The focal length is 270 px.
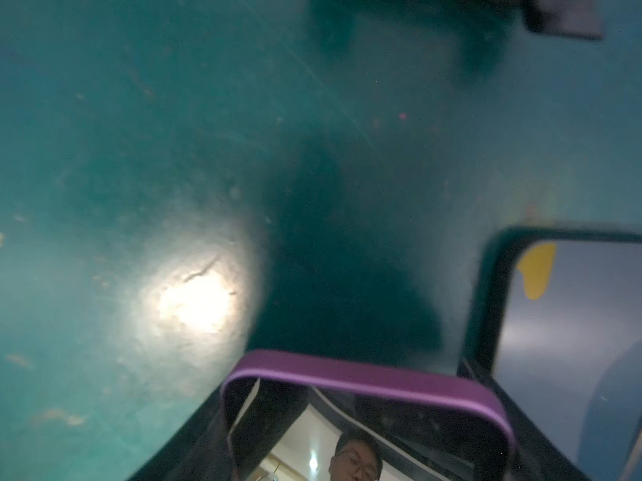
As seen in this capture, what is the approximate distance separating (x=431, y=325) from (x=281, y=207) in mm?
65

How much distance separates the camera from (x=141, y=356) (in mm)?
100

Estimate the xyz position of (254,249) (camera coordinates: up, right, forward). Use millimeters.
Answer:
(-2, -20, 88)

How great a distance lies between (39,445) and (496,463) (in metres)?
0.151

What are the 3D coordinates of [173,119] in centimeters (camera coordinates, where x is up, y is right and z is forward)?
(3.2, -4.0, 7.8)

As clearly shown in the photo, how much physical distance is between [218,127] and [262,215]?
0.085 ft

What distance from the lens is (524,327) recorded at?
88mm

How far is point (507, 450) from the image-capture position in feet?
0.212

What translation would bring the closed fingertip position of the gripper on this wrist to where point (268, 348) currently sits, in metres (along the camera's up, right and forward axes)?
(0.009, -0.026, 0.002)

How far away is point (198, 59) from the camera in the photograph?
73 millimetres

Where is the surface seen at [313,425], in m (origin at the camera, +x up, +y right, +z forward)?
(-0.053, -0.002, 0.088)

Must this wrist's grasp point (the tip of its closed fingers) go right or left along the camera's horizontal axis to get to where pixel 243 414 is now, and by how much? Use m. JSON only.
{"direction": "left", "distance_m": 0.030}

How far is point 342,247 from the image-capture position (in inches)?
3.45

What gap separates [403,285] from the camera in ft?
0.299

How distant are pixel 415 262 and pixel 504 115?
5.0cm

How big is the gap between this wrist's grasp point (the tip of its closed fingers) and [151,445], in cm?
7.6

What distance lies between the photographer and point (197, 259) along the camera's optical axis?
9.0 cm

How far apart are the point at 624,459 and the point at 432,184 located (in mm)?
137

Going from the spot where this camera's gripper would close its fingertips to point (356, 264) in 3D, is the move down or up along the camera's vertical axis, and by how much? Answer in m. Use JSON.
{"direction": "up", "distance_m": 0.037}

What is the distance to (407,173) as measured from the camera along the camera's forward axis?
80mm

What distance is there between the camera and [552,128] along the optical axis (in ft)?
0.245

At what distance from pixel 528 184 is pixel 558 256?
2.4 centimetres
